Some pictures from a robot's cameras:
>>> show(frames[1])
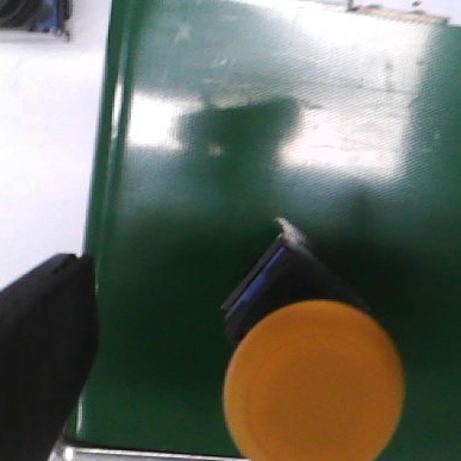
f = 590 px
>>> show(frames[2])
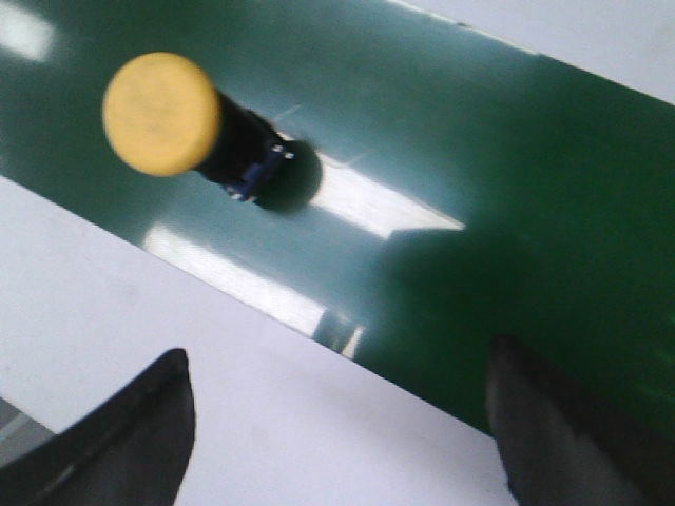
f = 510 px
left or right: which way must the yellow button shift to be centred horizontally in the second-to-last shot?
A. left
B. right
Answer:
A
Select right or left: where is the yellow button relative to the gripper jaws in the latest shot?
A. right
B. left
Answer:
B
